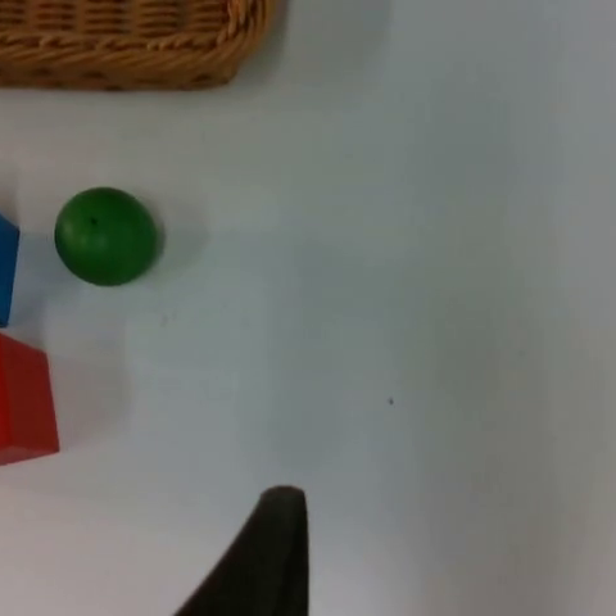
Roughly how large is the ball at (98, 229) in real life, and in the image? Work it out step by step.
Actual size ≈ 4.5 cm
Endpoints: (69, 200), (143, 274)
Apparent size = sqrt((143 - 69)^2 + (274 - 200)^2) = 105 px
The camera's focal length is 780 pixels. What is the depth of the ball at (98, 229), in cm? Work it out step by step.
Distance from the camera = focal length * actual size / apparent size = 780 * 4.5 / 105 = 33.4 cm
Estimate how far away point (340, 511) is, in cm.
34.9
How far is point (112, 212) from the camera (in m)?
0.346
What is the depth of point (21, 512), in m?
0.354
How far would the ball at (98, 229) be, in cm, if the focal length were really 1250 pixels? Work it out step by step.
Distance from the camera = focal length * actual size / apparent size = 1250 * 4.5 / 105 = 53.6 cm
